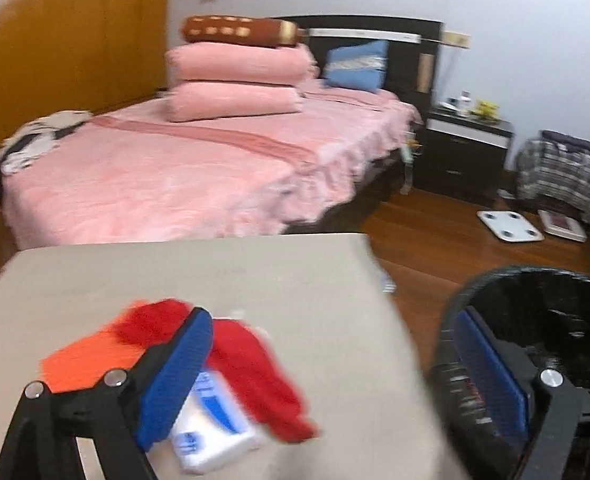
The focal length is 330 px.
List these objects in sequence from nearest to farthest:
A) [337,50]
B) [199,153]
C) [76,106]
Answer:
[199,153], [337,50], [76,106]

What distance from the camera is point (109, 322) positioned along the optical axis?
0.314 metres

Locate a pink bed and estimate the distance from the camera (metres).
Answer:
(184, 164), 0.848 metres

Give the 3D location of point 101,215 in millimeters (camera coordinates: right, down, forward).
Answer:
(-411, -46, 600)

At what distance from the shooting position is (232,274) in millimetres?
388

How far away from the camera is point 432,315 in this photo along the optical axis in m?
0.984

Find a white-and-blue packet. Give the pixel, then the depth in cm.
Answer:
[215,434], 18.6 cm

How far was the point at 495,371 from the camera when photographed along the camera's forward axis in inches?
2.84

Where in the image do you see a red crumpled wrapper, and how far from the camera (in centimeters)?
(257,377), 22.5 centimeters

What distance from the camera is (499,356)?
74 millimetres

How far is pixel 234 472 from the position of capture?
19.3cm

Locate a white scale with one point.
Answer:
(508, 226)

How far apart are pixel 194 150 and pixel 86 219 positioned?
1.475 feet

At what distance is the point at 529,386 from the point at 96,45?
352.5cm

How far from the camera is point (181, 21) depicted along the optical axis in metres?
2.719

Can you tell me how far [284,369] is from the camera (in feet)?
0.908

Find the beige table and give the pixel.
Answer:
[225,280]

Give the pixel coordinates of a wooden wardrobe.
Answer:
[40, 37]

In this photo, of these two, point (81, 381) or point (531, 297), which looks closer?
point (81, 381)

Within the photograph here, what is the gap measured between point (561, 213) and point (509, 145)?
573 millimetres

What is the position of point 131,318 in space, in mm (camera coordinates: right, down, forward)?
(-144, 68, 253)

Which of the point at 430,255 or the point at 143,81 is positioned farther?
the point at 143,81

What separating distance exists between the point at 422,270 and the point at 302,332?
99.7 cm
